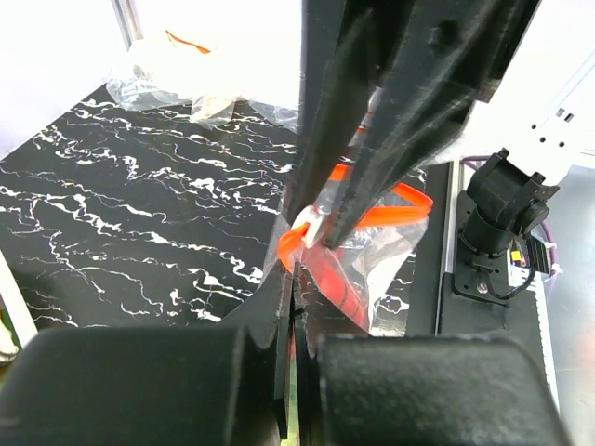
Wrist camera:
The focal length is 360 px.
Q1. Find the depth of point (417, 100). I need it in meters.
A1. 0.109

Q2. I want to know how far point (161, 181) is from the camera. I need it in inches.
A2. 23.4

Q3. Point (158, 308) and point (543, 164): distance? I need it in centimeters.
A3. 47.5

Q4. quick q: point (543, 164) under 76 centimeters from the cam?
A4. Yes.

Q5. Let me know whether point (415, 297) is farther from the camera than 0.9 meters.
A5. No.

